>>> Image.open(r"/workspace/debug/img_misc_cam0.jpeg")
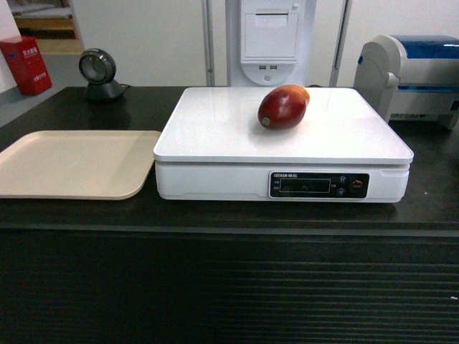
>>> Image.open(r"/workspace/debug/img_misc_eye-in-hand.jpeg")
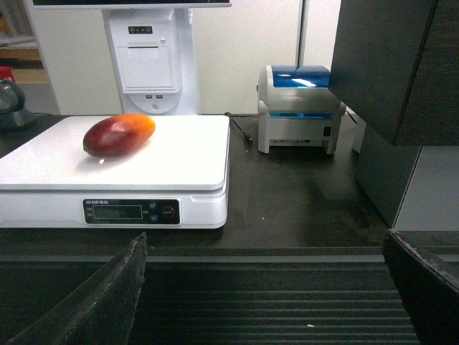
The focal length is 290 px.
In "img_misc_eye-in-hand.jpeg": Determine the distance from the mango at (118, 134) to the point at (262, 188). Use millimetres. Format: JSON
{"result_mm": 266}
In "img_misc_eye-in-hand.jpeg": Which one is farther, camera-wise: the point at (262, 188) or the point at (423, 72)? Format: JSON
{"result": "point at (262, 188)"}
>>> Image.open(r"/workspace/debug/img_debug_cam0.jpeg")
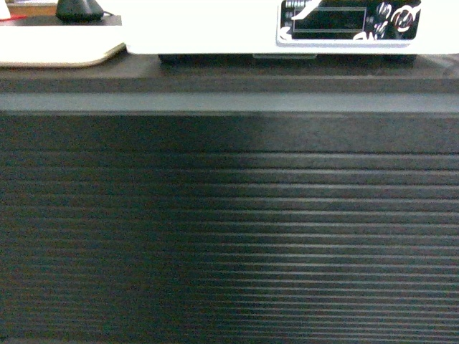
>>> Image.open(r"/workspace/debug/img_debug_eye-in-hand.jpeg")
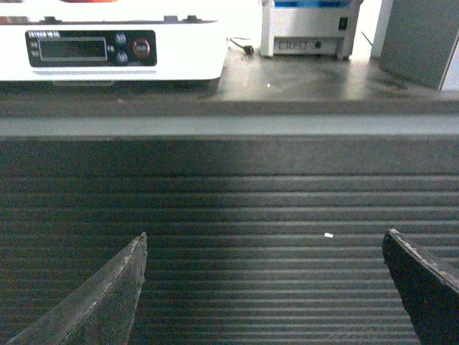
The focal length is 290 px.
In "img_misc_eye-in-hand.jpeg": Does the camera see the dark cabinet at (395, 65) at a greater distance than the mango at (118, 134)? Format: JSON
{"result": false}
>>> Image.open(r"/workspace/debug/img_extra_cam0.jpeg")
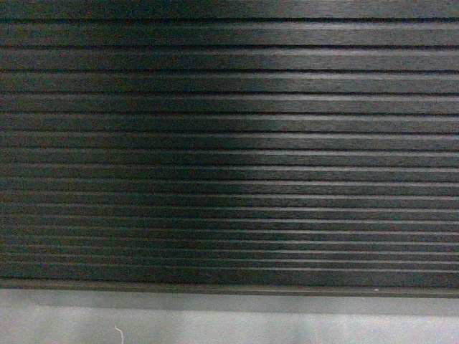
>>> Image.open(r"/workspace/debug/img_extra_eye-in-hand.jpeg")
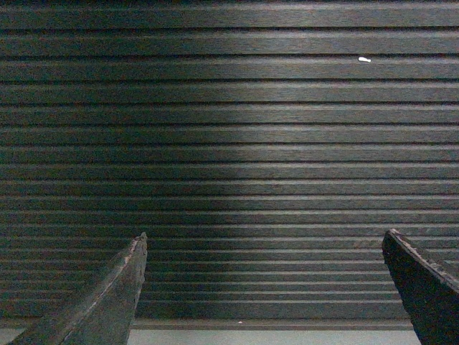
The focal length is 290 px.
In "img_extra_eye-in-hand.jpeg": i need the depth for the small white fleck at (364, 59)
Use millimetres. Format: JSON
{"result_mm": 276}
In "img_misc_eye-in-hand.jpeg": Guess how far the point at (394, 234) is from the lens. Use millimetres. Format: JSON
{"result_mm": 94}
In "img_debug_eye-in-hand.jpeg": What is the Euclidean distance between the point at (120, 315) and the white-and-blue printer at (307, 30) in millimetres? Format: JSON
{"result_mm": 514}
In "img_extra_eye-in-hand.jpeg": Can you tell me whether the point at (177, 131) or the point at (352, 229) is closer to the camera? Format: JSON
{"result": "point at (177, 131)"}
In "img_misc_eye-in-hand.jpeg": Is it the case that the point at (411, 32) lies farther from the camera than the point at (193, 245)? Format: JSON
{"result": false}
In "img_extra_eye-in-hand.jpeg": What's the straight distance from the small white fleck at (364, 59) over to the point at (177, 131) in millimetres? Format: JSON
{"result_mm": 199}
